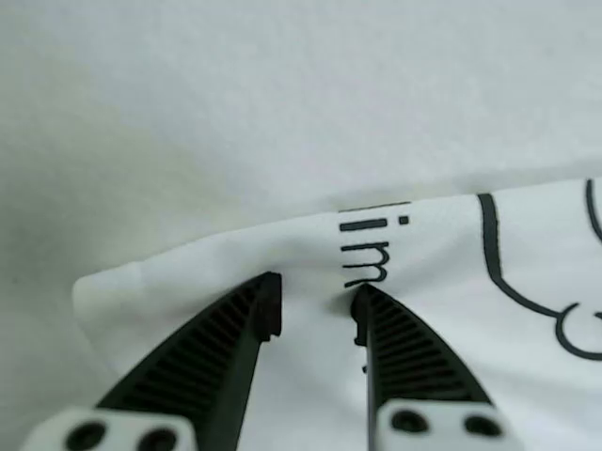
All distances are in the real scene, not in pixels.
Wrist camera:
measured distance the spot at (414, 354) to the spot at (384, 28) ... 8 cm
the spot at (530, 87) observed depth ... 11 cm
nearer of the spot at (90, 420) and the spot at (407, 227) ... the spot at (90, 420)
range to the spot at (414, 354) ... 9 cm
